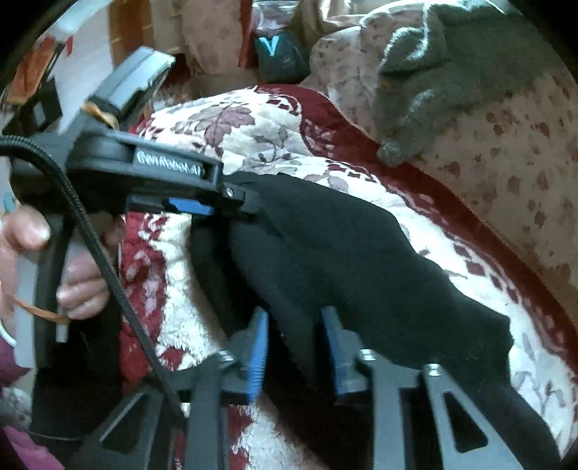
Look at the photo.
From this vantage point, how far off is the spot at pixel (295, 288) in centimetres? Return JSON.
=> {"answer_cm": 13.0}
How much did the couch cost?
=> I can't tell the couch's price from a photo.
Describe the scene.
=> A crumpled black garment lies on a couch with a red and cream leaf pattern, and a fuzzy grey-green cloth is draped over the backrest. On the left, a hand holds a black device with a cable, whose tip is at the black garment. Blurry dark gripper fingers reach in from the bottom edge.
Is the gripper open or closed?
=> It's open.
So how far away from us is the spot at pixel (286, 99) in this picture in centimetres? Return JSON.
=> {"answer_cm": 43.3}
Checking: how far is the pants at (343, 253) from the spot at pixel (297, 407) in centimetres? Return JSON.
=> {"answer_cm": 10.1}
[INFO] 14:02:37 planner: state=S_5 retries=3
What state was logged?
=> The logged state is S_5.
